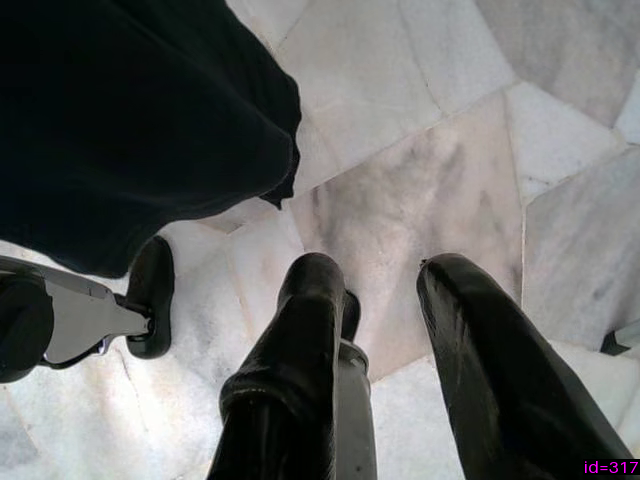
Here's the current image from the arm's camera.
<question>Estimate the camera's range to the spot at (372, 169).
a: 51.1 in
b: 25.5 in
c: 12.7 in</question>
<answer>b</answer>
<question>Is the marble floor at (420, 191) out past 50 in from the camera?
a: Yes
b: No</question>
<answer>b</answer>
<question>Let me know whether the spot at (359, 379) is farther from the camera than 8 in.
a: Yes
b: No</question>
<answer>a</answer>
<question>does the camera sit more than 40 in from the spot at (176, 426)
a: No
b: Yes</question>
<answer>a</answer>
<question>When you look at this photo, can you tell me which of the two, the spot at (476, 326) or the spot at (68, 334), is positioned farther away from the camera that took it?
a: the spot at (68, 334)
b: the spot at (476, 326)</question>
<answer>a</answer>
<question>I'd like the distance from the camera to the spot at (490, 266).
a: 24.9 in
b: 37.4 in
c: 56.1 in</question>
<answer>a</answer>
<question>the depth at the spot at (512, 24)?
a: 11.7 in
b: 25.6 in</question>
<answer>b</answer>
